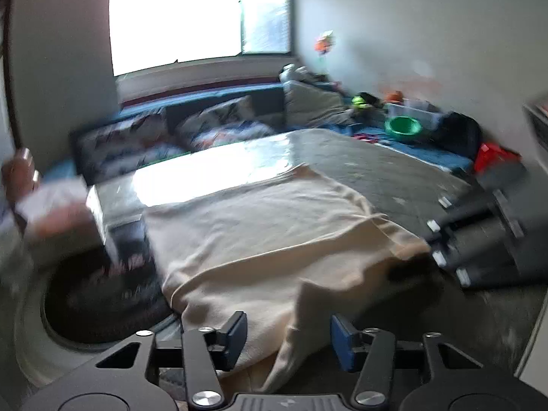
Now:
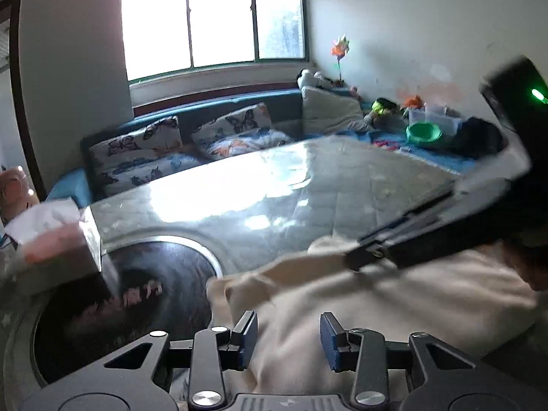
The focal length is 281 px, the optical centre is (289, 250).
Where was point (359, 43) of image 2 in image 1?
[344, 39]
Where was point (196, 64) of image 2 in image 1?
[181, 59]
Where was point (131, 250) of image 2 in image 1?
[130, 227]
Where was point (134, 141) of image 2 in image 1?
[121, 133]
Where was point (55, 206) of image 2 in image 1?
[63, 187]
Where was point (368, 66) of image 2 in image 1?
[351, 62]
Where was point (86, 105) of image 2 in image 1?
[75, 99]
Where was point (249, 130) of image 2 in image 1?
[233, 123]
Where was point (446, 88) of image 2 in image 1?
[427, 84]
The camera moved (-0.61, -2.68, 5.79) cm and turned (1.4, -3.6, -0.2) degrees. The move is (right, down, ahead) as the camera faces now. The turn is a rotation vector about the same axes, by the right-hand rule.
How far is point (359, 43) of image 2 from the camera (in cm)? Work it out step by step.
In image 1: (344, 39)
Lens distortion: too large to triangulate
Estimated depth ≈ 212.0 cm
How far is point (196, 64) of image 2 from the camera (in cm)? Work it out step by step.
In image 1: (181, 59)
Lens distortion: too large to triangulate
Estimated depth ≈ 218.5 cm
